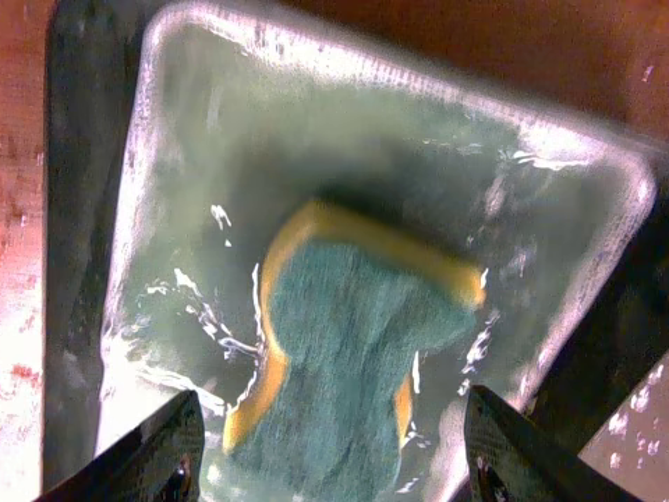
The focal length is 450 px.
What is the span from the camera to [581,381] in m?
0.164

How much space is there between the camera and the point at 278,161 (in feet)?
0.510

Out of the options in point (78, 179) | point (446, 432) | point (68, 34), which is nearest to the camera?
point (68, 34)

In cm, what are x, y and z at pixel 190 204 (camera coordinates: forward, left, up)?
(16.5, 5.2, 1.7)

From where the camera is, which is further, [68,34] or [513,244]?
[513,244]

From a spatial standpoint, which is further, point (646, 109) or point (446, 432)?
point (446, 432)

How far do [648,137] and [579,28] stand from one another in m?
0.044

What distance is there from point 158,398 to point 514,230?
169 mm

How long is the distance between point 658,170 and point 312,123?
0.112m

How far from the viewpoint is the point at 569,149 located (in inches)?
5.66

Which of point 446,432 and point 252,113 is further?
point 446,432

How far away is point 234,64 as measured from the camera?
14.2 cm

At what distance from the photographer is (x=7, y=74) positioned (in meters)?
0.156

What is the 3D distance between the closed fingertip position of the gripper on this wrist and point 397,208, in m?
0.083

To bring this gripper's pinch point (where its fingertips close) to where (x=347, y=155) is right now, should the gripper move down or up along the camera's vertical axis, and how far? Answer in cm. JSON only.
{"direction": "up", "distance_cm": 6.6}

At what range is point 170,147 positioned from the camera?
0.156 m

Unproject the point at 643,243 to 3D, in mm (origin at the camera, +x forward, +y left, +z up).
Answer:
(148, -103, 3)

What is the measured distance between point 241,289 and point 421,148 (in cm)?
8.7

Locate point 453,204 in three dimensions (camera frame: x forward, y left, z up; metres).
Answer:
(0.157, -0.041, 0.016)

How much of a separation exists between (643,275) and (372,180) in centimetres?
9.5

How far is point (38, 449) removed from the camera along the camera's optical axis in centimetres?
23.8

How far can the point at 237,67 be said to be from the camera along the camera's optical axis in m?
0.143

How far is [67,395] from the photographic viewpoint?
0.194 m

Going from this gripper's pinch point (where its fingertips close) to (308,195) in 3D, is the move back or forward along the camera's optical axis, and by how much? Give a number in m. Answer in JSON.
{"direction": "forward", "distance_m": 0.065}

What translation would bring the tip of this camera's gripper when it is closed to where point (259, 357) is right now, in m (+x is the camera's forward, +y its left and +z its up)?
(0.097, 0.032, -0.011)

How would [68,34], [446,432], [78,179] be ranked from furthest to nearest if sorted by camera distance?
[446,432] → [78,179] → [68,34]

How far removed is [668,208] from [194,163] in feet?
0.518
